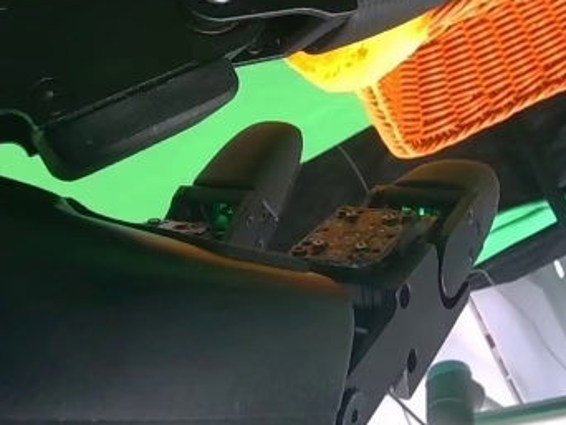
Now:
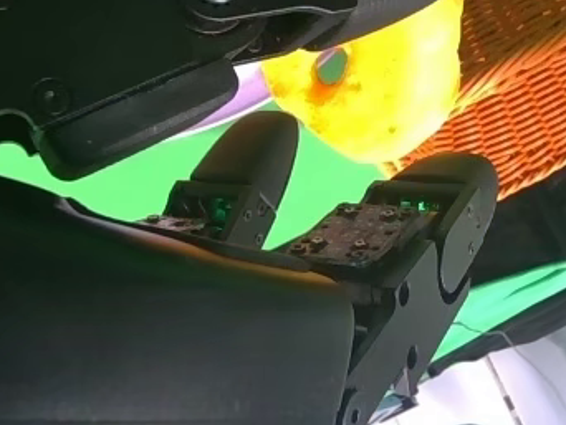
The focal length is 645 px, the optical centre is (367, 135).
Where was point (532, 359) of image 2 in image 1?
[511, 297]
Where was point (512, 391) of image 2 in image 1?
[493, 328]
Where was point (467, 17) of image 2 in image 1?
out of view
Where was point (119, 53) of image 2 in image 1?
on the gripper
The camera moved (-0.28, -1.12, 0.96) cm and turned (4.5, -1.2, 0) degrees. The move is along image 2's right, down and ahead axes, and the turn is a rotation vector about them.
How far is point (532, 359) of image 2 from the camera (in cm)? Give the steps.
Match in image 1: (511, 297)
Lens distortion: small
Without the rotation = (511, 297) rotated by (-4.5, 1.2, 0) degrees = (529, 353)
Parallax in y = 353 - 359 = -6 px, too small to triangulate
Depth ≈ 169.8 cm
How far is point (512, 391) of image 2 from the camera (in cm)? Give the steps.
Match in image 1: (493, 328)
Lens distortion: small
Without the rotation = (493, 328) rotated by (-4.5, 1.2, 0) degrees = (511, 386)
Parallax in y = 386 - 391 = -5 px, too small to triangulate
Depth ≈ 170.1 cm
